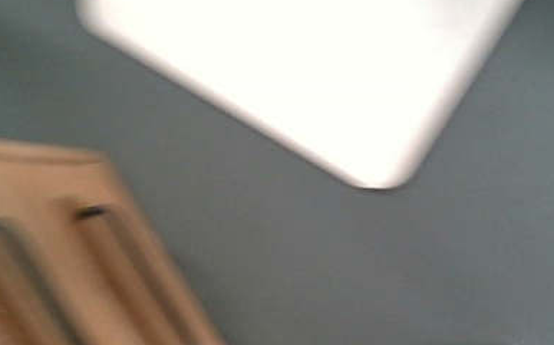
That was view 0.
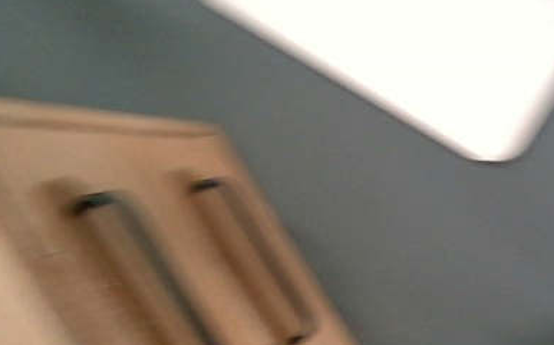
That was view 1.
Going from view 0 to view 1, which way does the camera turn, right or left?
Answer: left
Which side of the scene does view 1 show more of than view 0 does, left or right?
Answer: left
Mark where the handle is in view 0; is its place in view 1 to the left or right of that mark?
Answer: right
